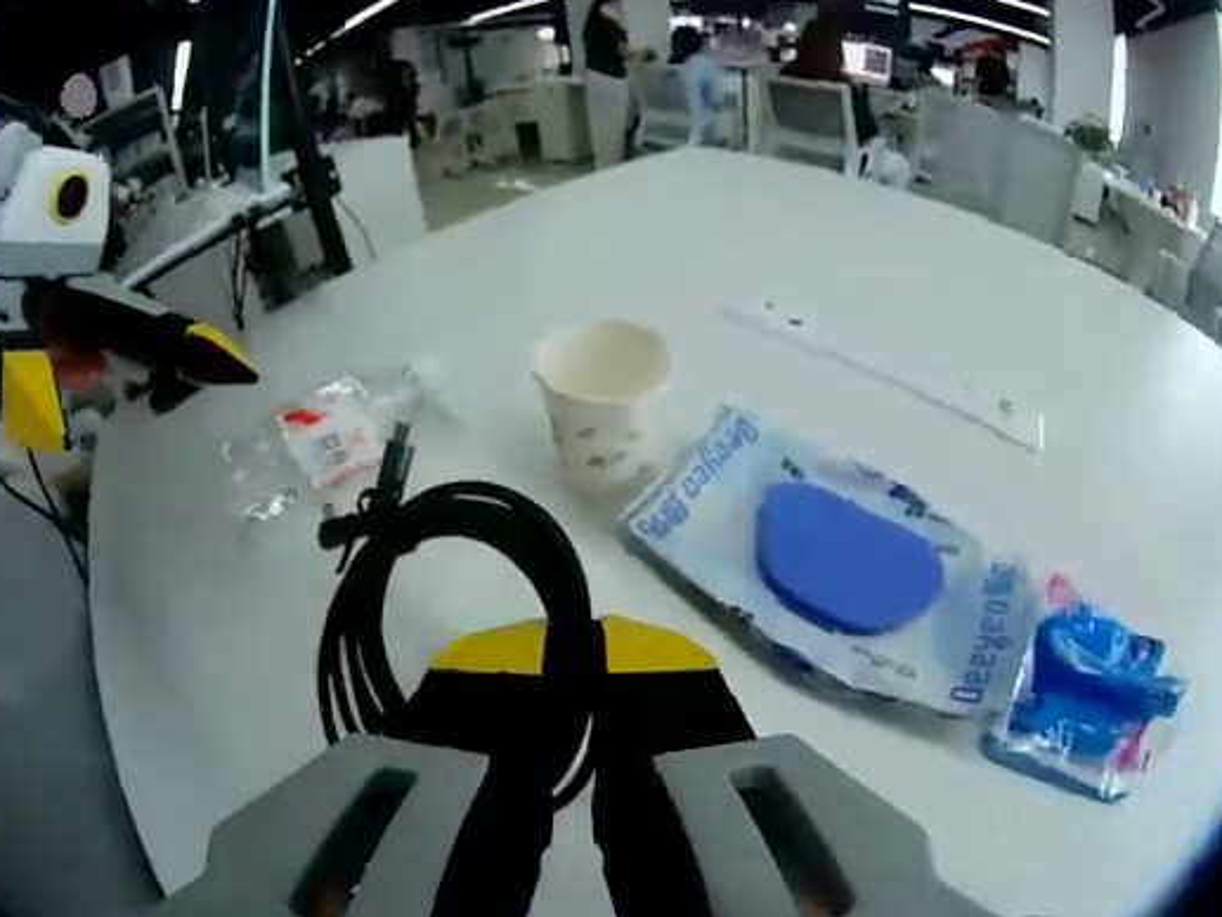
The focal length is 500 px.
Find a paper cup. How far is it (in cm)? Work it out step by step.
Pixel: (599, 372)
Opposite edges: (589, 323), (634, 478)
Span in pixels = √((634 − 589)² + (478 − 323)²) = 161 px
Physical span ≈ 8.7 cm
Distance = focal length × physical span ÷ span in pixels = 500 × 8.7 ÷ 161 = 27.0 cm
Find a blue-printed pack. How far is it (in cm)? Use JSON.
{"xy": [951, 662], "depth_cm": 14.6}
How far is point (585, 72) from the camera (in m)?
3.047
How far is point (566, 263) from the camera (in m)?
0.538
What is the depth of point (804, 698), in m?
0.169
